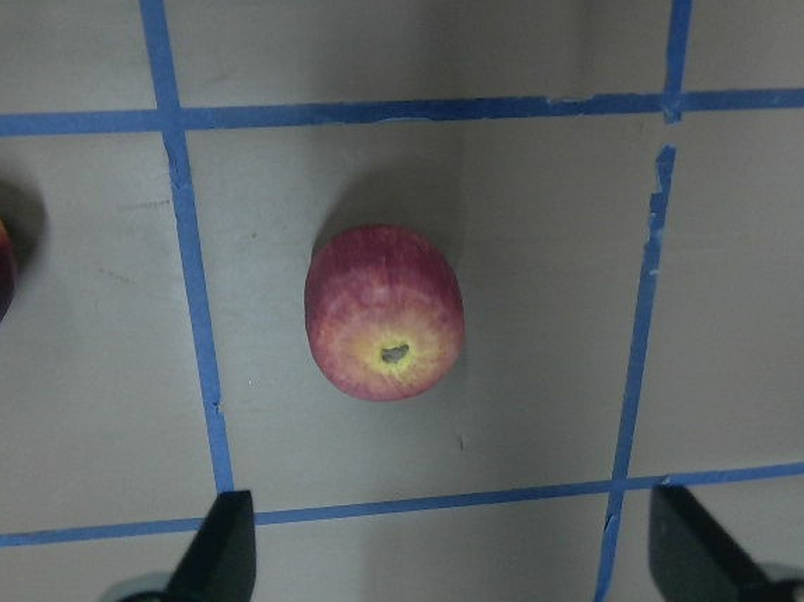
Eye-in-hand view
Image up/down needed from the tool axis for the red speckled apple near (385, 325)	up
the red speckled apple near (385, 325) sideways correction	left: 18 mm
the red speckled apple near (385, 325) distance from lens	255 mm
